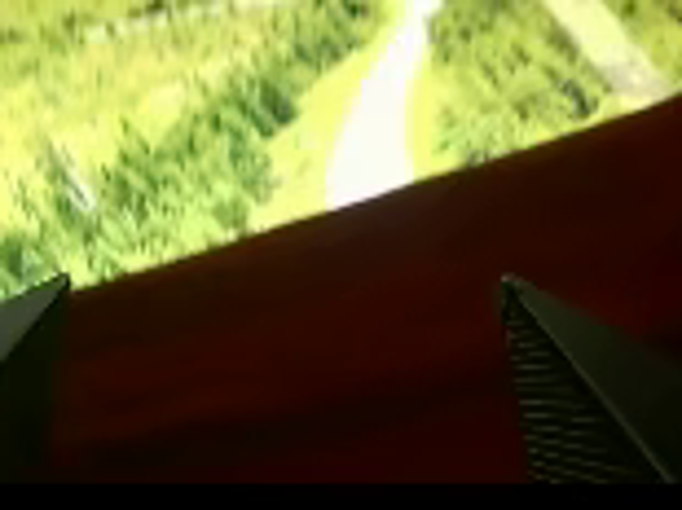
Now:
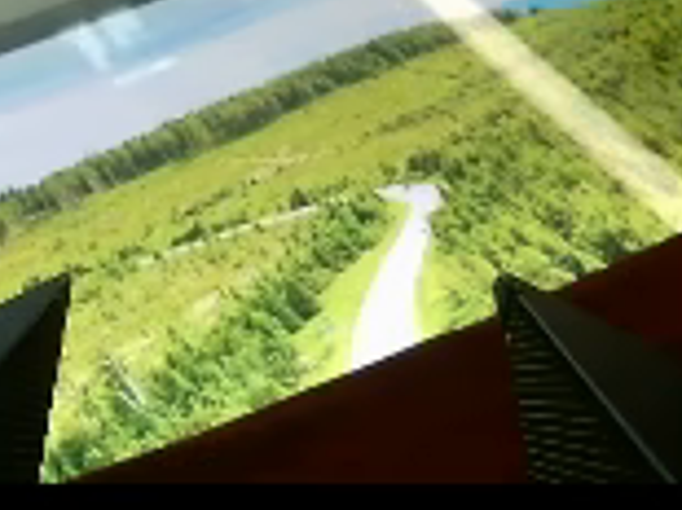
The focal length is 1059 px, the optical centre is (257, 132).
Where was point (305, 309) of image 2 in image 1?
[282, 112]
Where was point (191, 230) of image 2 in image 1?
[152, 2]
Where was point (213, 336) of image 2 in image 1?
[174, 132]
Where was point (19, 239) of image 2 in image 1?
out of view
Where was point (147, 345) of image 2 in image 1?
[96, 136]
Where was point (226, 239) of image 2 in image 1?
[194, 18]
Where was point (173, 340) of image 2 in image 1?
[128, 134]
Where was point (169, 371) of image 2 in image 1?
[122, 169]
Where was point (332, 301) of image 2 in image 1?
[313, 105]
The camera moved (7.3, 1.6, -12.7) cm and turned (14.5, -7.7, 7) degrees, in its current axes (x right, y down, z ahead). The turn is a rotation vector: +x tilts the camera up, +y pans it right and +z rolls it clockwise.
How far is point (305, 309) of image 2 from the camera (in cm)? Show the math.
Match in image 1: (282, 112)
Lens distortion: small
Corrected for the turn = (282, 112) rotated by (-14.5, 7.7, -7) degrees = (443, 374)
Disparity in x = 443 - 305 = 138 px
Pixels from centre = 443 - 257 = 186 px
Depth = (focal length · move right - pixels from centre · move ahead) / disparity = (1059 · 7.3 - 186 · (-12.7)) / 138 = (7730.7 - (-2362.2)) / 138 = 10092.9 / 138 = 73.1 cm
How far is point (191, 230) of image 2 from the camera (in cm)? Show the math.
Match in image 1: (152, 2)
Lens distortion: small
Corrected for the turn = (152, 2) rotated by (-14.5, 7.7, -7) degrees = (296, 276)
Disparity in x = 296 - 191 = 105 px
Pixels from centre = 296 - 257 = 39 px
Depth = (focal length · move right - pixels from centre · move ahead) / disparity = (1059 · 7.3 - 39 · (-12.7)) / 105 = (7730.7 - (-495.3)) / 105 = 8226 / 105 = 78.3 cm
